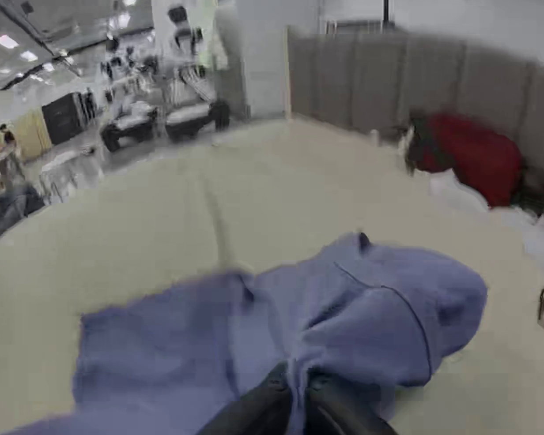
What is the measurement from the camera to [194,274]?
0.966 feet

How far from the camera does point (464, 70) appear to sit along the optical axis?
39.5 centimetres

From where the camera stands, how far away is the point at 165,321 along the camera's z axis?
222mm

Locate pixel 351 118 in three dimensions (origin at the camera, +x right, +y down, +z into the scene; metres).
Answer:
(0.240, -0.320, 0.734)

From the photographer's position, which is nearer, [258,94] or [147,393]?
[147,393]

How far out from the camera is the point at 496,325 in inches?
7.13

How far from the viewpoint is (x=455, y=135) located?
0.397 m

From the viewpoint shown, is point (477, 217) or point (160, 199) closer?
point (477, 217)

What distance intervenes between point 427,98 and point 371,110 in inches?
7.19

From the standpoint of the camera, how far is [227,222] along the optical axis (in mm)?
382

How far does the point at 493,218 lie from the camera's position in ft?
1.119

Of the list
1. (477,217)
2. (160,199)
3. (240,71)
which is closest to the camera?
(477,217)

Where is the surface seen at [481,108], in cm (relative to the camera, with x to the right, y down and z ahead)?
(44.5, -26.8, 39.6)

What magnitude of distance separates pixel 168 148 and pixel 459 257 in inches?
106.97

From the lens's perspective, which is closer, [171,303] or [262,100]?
[171,303]

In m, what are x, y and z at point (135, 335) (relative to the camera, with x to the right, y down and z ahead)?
(-0.140, 0.111, 0.211)

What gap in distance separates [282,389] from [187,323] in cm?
16.7

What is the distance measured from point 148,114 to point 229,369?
3.669 meters

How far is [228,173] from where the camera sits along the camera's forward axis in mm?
539

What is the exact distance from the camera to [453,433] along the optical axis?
10.9cm

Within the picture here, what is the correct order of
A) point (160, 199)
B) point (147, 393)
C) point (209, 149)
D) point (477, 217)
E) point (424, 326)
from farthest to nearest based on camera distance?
point (209, 149)
point (160, 199)
point (477, 217)
point (147, 393)
point (424, 326)

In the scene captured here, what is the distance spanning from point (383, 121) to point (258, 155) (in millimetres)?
364

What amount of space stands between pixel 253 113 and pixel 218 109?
0.495 m
